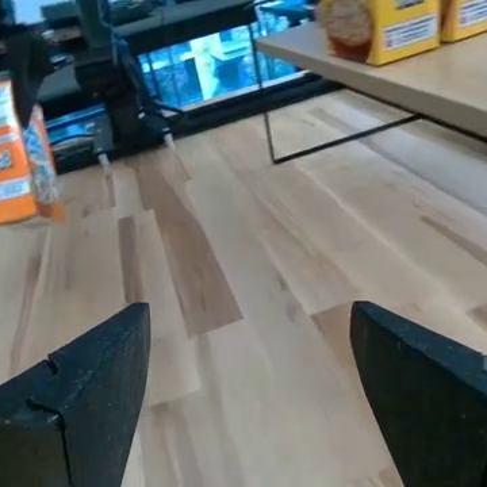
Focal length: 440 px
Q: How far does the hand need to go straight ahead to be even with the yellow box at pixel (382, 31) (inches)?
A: 7.9
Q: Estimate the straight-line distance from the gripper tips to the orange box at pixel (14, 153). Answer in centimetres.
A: 31.5
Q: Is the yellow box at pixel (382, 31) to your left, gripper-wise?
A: No
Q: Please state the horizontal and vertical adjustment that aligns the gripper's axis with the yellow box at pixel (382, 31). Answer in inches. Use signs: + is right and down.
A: [3.6, -3.3]
